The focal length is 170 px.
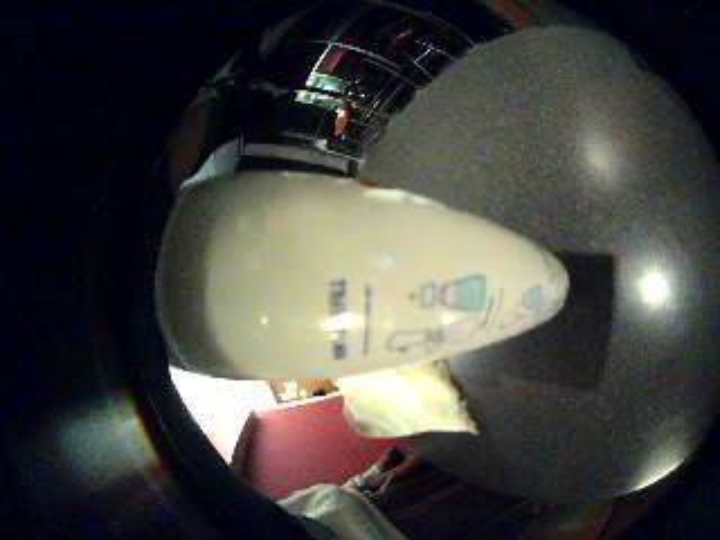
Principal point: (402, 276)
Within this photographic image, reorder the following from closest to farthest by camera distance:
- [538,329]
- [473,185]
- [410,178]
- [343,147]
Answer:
[538,329] → [473,185] → [410,178] → [343,147]

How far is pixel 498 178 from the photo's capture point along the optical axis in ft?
0.421

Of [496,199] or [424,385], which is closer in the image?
[496,199]

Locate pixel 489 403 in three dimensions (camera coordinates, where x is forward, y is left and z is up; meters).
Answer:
(0.128, -0.085, -0.126)

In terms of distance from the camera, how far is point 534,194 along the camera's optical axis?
10.3 centimetres

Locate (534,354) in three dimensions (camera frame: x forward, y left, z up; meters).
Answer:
(0.103, -0.103, -0.062)

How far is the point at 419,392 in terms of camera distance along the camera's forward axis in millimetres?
185

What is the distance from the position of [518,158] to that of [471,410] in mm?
253

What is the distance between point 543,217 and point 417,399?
9.33 inches

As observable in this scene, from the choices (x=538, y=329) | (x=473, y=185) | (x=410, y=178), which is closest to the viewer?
(x=538, y=329)

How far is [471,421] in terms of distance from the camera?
0.461ft

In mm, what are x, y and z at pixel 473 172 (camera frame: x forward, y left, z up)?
(150, -73, 107)

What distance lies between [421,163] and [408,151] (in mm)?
54

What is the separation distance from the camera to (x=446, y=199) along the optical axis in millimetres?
181

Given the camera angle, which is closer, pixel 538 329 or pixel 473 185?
pixel 538 329

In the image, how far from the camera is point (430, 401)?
17.3cm

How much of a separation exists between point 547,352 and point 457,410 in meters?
0.119

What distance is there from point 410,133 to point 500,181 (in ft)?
0.684

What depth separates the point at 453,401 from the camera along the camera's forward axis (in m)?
0.157

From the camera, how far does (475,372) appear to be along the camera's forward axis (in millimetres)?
146

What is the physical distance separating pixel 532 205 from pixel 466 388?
0.183m

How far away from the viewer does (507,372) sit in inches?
4.70

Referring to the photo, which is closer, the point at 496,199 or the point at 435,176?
the point at 496,199
